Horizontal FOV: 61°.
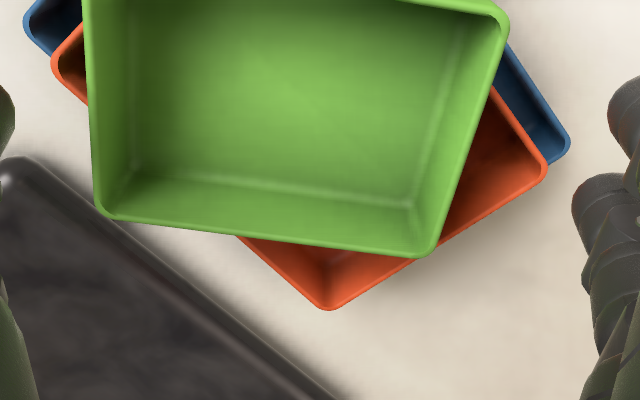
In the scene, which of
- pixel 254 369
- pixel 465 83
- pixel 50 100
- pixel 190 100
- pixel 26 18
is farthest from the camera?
pixel 254 369

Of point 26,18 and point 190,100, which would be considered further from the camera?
point 26,18

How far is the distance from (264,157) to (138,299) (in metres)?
0.144

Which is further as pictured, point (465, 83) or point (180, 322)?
point (180, 322)

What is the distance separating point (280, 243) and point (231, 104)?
0.082 metres

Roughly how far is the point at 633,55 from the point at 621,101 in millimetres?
150

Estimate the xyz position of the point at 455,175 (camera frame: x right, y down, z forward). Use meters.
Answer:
(0.045, -0.008, 0.180)

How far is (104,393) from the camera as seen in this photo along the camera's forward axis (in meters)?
0.349

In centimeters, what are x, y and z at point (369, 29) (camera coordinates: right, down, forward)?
(1.7, -5.8, 18.7)

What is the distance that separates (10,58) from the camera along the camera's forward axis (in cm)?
26.6

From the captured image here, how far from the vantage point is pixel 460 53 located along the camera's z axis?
0.189 m

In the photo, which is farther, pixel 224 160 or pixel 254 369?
pixel 254 369

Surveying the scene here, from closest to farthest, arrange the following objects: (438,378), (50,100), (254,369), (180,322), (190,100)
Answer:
(190,100)
(50,100)
(180,322)
(254,369)
(438,378)

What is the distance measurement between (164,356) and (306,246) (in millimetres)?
125

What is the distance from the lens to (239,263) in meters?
0.332

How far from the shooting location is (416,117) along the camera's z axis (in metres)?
0.204

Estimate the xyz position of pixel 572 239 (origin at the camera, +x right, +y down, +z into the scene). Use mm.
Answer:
(149, 23, 324)

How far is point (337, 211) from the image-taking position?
21.3 cm

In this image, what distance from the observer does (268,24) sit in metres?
0.186

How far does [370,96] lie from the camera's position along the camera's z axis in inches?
7.85

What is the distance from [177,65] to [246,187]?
53 millimetres

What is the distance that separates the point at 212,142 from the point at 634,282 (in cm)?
14.7

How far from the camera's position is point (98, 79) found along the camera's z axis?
6.50 inches
